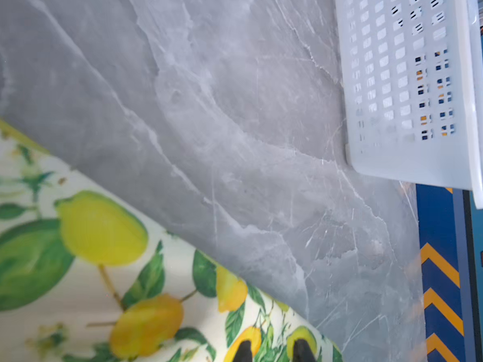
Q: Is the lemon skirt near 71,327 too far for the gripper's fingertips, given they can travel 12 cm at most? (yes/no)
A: no
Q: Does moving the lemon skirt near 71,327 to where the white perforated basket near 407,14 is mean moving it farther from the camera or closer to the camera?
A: farther
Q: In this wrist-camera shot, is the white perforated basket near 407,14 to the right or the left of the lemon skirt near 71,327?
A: right
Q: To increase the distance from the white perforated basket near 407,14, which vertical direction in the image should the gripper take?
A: down
